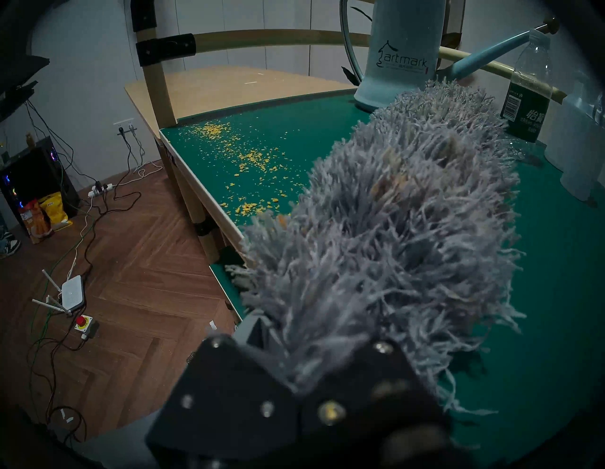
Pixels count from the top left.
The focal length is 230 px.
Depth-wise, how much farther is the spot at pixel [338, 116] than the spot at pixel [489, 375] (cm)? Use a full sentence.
The depth gap between the spot at pixel [489, 375] and the farther spot at pixel [338, 116] is 25.7cm.
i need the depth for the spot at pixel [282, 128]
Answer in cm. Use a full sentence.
The z-distance from the camera to the spot at pixel [282, 128] is 29.8cm.
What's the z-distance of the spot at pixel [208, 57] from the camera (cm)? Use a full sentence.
In camera coordinates, the spot at pixel [208, 57] has a depth of 177.8cm.
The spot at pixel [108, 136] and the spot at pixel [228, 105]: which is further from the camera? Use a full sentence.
For the spot at pixel [108, 136] versus the spot at pixel [228, 105], the deeper object is the spot at pixel [108, 136].
